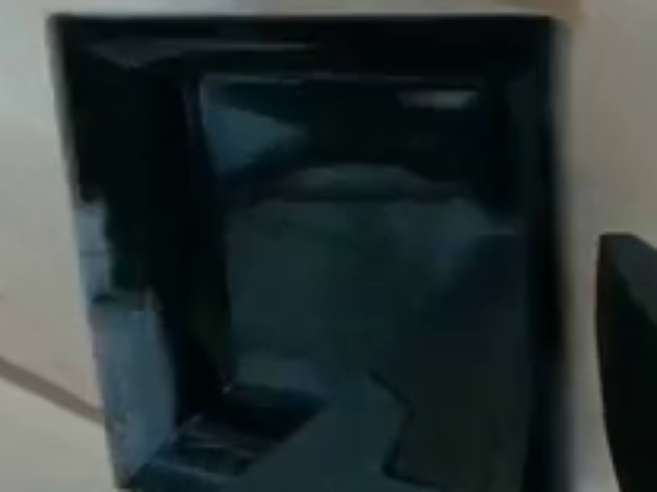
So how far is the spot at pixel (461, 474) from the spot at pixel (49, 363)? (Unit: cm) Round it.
12 cm

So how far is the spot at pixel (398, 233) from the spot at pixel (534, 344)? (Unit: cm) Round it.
2 cm

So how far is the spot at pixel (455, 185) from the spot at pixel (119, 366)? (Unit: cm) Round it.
5 cm

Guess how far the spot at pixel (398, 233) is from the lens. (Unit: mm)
119 mm

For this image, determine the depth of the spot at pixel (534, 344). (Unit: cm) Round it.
11 cm

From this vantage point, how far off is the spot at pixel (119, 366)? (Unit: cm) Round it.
14 cm

